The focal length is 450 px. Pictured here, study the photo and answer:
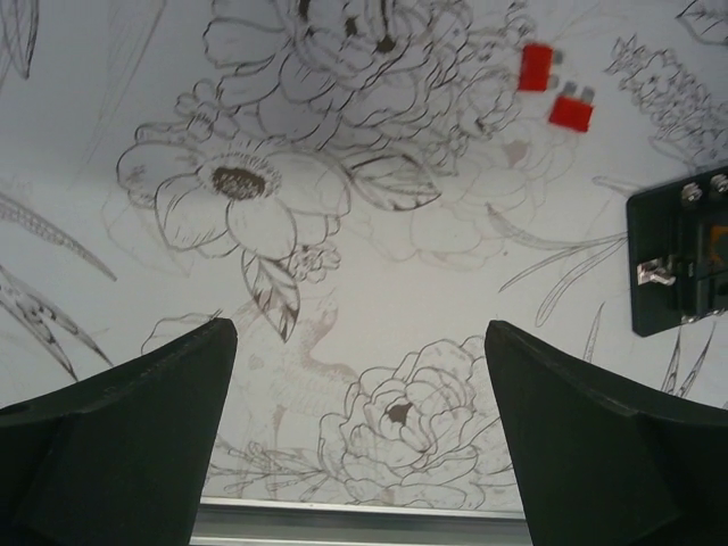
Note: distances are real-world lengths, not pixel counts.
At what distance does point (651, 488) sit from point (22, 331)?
251 mm

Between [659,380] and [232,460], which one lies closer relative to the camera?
[232,460]

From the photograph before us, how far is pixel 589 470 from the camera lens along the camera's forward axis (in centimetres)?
8.1

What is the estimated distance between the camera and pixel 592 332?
10.05 inches

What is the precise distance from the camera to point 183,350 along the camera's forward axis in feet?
0.361

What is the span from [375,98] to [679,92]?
5.80 inches

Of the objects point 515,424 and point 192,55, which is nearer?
point 515,424

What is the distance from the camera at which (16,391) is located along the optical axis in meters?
0.220

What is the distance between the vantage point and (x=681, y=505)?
61 millimetres

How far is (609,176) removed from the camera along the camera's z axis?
0.222 m

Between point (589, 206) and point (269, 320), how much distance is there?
0.173 meters

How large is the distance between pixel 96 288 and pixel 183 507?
0.138m

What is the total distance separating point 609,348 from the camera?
0.261 meters

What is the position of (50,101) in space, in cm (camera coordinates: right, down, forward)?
(-12.6, -7.0, 17.7)

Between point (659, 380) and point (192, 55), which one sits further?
point (659, 380)

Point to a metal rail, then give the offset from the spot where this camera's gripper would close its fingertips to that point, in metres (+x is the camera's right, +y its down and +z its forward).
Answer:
[364,523], offset (0.006, 0.145, 0.140)

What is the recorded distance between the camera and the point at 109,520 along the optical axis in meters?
0.078

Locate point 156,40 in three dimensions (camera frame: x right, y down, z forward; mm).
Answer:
(-82, -93, 175)
